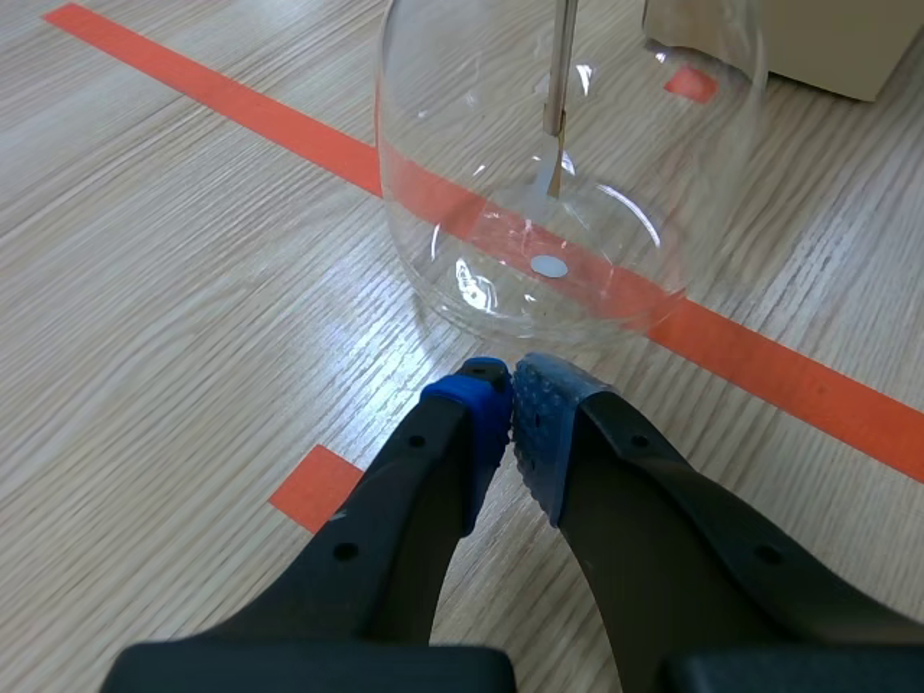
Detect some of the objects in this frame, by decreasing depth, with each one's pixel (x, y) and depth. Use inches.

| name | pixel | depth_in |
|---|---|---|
| red tape | [690, 83] | 9.1 |
| beige box | [849, 48] | 8.1 |
| clear glass bowl | [503, 231] | 7.6 |
| red tape | [322, 481] | 5.9 |
| red tape | [862, 417] | 5.8 |

